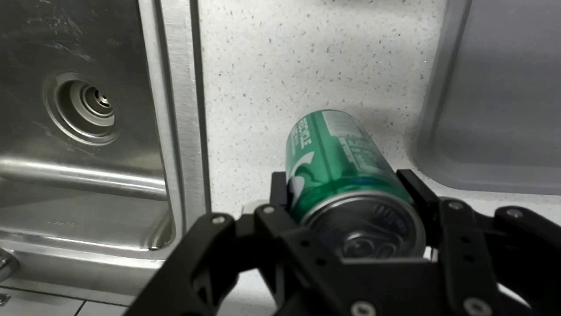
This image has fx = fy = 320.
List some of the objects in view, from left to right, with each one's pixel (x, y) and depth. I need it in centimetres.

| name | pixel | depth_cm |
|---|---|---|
| stainless steel sink | [103, 172] | 50.5 |
| gray plastic tray | [490, 120] | 27.6 |

